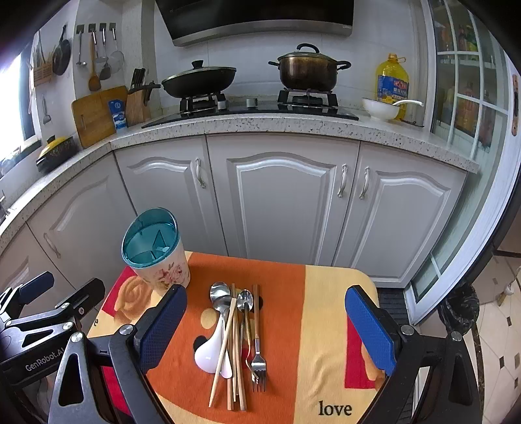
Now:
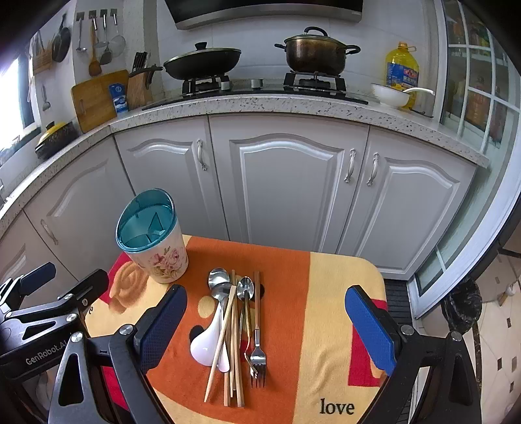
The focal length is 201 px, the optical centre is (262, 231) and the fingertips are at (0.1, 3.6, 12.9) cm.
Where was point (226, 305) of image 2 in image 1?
[227, 316]
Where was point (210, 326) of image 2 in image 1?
[213, 337]
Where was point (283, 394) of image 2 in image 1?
[283, 398]
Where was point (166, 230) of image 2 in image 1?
[170, 247]
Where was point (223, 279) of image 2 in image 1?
[224, 292]
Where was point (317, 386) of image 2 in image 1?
[315, 390]
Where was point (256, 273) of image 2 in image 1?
[254, 286]
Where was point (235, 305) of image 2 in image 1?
[236, 316]
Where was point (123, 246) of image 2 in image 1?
[129, 261]
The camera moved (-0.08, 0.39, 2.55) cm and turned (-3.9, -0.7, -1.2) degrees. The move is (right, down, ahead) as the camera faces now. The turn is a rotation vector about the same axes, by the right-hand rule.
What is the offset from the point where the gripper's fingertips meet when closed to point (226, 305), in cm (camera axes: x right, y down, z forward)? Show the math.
In image 1: (227, 316)
Lens distortion: small
Without the rotation = (227, 316) rotated by (3.9, 0.7, 1.2) degrees = (229, 299)
Disparity in y = 299 - 305 = -6 px, too small to triangulate
Estimated depth: about 31.2 cm
Right of the camera: about -6.0 cm
Down from the camera: about 12.1 cm
From the fingertips = (right, down, depth) - fingertips = (-6.0, 12.1, 31.2) - (0.1, 3.6, 12.9) = (-6.1, 8.5, 18.3) cm
Between the fingers? no
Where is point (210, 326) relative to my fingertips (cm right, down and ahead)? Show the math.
In image 1: (213, 337)
Lens distortion: too large to triangulate
Estimated depth: about 28.8 cm
Right of the camera: about -8.3 cm
Down from the camera: about 15.2 cm
From the fingertips = (right, down, depth) - fingertips = (-8.3, 15.2, 28.8) - (0.1, 3.6, 12.9) = (-8.4, 11.6, 15.9) cm
Between the fingers? no
